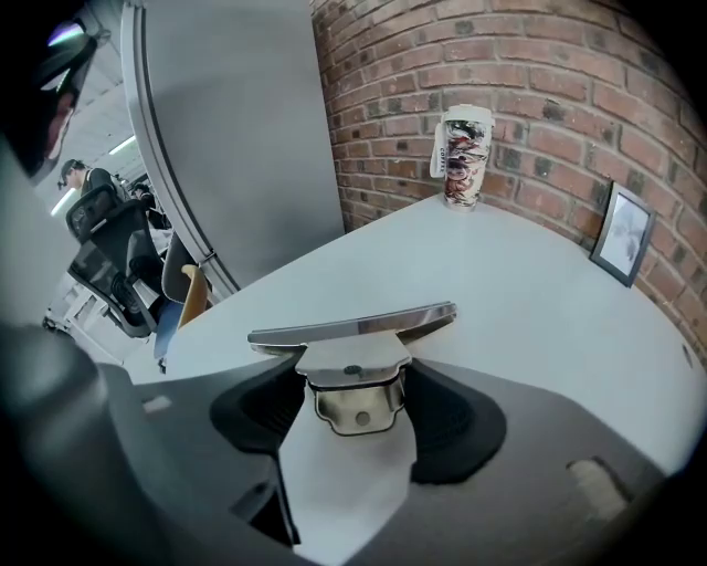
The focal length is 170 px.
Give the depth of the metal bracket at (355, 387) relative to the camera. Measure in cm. 6.5 cm.
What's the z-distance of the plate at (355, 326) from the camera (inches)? 4.5 in.
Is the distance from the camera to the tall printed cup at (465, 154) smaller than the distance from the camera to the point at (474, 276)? No.
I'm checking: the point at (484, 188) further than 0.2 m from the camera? Yes.
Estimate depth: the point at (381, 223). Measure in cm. 26.3 cm.
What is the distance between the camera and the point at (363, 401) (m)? 0.068 m.
